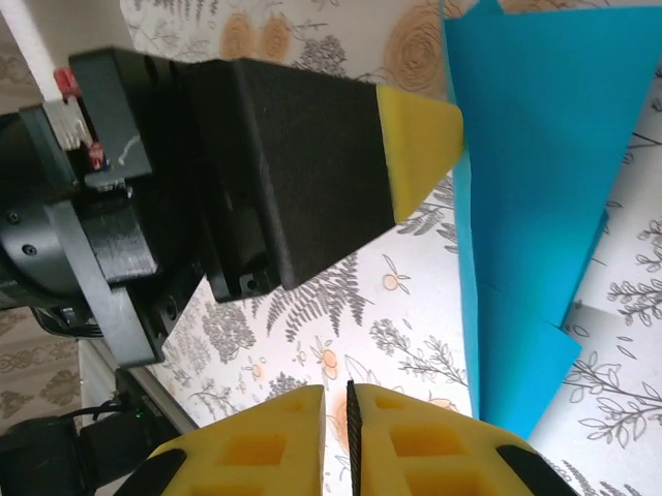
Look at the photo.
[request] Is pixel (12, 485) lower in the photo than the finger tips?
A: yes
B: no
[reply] A: yes
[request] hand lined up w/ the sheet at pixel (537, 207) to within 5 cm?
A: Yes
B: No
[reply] B: No
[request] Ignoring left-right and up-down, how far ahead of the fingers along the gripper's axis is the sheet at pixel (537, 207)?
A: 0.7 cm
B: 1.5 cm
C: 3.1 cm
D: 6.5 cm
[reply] D: 6.5 cm
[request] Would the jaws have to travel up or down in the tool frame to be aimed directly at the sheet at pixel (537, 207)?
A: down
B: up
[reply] B: up
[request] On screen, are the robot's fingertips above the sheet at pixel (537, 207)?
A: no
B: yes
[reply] A: no
